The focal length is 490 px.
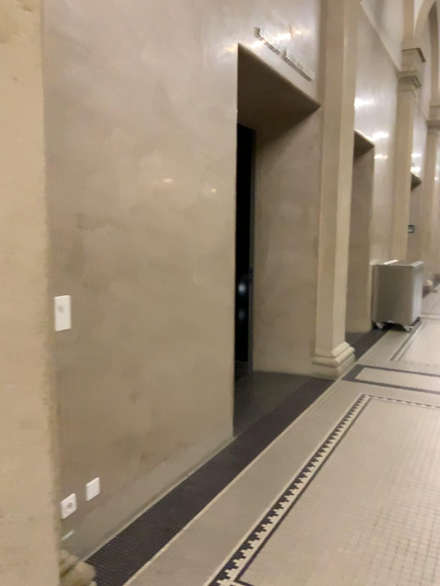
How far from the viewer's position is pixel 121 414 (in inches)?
97.6

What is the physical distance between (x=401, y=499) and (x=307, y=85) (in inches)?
138

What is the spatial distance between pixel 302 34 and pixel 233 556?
13.4ft

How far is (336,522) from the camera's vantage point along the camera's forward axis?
101 inches

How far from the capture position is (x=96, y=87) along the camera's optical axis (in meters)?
2.15

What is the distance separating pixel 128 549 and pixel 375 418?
7.67ft

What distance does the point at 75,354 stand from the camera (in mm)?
2158

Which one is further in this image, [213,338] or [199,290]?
[213,338]

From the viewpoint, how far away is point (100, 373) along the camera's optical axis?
232cm

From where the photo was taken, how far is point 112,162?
2.29 metres

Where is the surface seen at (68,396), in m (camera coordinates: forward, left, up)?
(2.14, 0.66, -0.46)

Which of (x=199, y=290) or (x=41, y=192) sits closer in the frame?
(x=41, y=192)

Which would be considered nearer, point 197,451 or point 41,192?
point 41,192

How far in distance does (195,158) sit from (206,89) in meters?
0.45

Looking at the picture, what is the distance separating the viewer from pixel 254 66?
3.62 m

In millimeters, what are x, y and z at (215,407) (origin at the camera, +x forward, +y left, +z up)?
(3398, 38, -803)

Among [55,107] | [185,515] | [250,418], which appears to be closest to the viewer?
[55,107]

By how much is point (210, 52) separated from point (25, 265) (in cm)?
215

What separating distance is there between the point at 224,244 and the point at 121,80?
1323mm

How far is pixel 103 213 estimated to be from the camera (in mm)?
2260

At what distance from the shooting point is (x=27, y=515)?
1526 mm

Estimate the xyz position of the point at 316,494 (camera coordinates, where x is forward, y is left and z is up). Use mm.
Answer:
(2811, -544, -1161)

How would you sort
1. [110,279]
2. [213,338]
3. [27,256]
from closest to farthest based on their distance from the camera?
[27,256], [110,279], [213,338]
